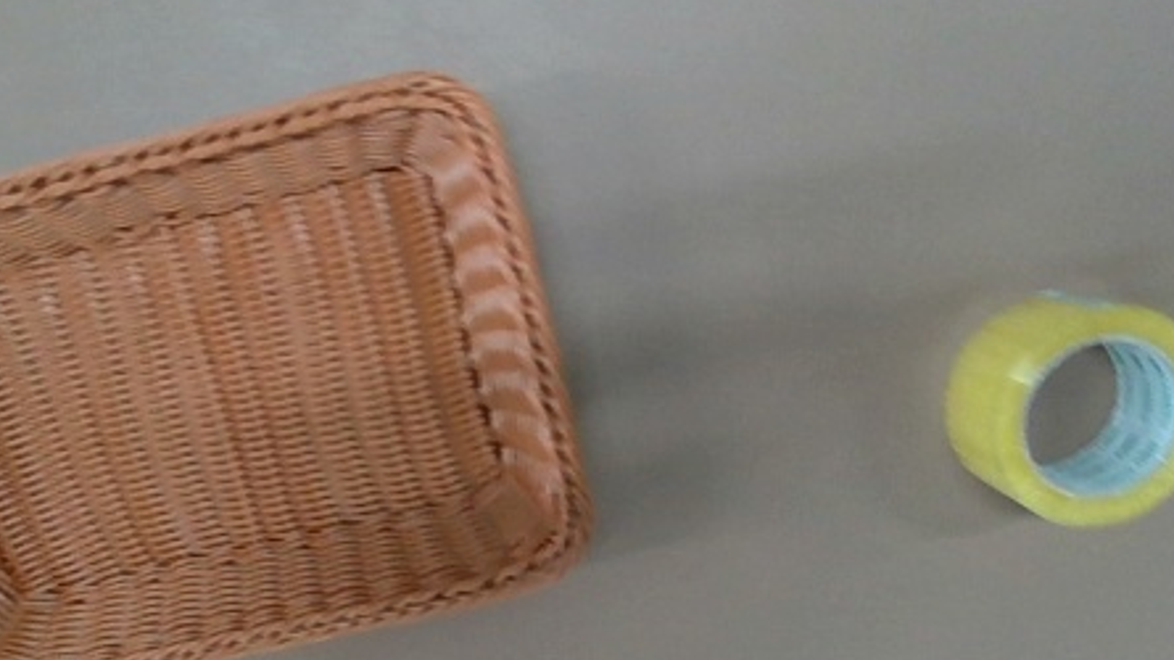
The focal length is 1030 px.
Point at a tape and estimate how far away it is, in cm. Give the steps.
Location: (1146, 452)
Endpoints: (1062, 524), (1098, 302)
Size in the image = √((1098 - 1062)² + (524 - 302)²) = 225 px
Actual size ≈ 11.0 cm
Depth = focal length · actual size / size in the image = 1030 · 11.0 / 225 = 50.4 cm
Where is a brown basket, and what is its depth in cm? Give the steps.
Location: (207, 394)
Endpoints: (114, 150), (243, 654)
Size in the image = √((243 - 114)² + (654 - 150)²) = 520 px
Actual size ≈ 24.4 cm
Depth = focal length · actual size / size in the image = 1030 · 24.4 / 520 = 48.3 cm
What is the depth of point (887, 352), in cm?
53.1
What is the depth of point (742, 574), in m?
0.56
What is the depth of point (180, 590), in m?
0.53
